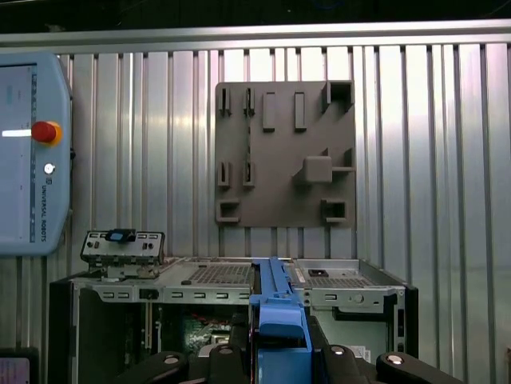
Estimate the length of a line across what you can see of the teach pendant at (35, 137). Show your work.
Real size ≈ 29.3 cm
Endpoints: (35, 53), (35, 255)
Size in pixels = 255 - 53 = 202 px
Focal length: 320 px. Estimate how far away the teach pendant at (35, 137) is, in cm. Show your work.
Depth = focal length × real size / size in pixels = 320 × 29.3 / 202 = 46.4 cm
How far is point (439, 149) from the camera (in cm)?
47.3
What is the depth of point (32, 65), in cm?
45.8
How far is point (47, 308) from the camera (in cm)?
48.1
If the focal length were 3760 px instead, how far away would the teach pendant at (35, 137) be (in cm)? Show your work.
Depth = focal length × real size / size in pixels = 3760 × 29.3 / 202 = 545.4 cm
